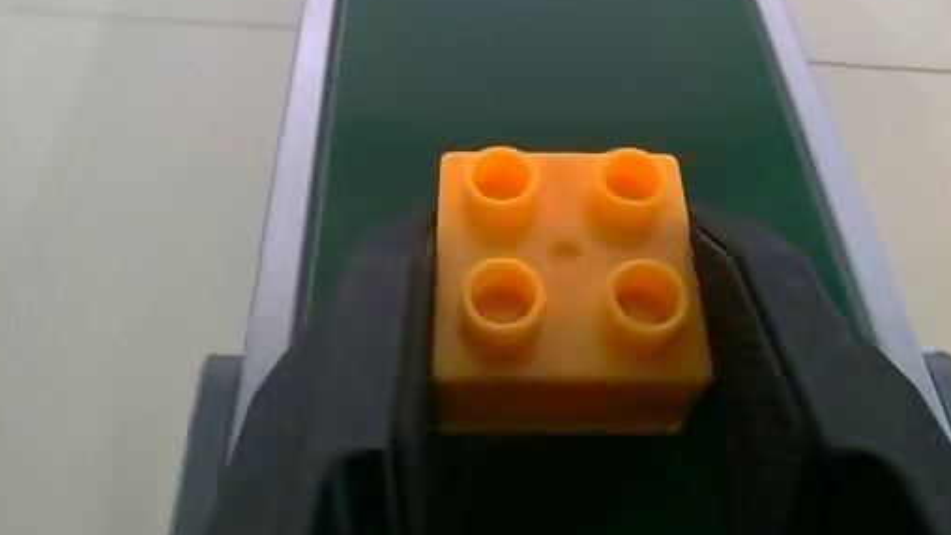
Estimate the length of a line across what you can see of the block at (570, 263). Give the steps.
Real span ≈ 3.4 cm
Edges: (570, 152), (570, 433)
Span in the image = 433 - 152 = 281 px
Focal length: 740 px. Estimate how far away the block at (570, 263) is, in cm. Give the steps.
Distance from the camera = focal length · real span / span in the image = 740 · 3.4 / 281 = 9.0 cm
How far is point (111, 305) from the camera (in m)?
0.171
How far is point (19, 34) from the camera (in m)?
0.222
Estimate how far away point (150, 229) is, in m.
0.183
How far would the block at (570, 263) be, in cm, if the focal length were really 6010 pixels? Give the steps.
Distance from the camera = focal length · real span / span in the image = 6010 · 3.4 / 281 = 72.7 cm
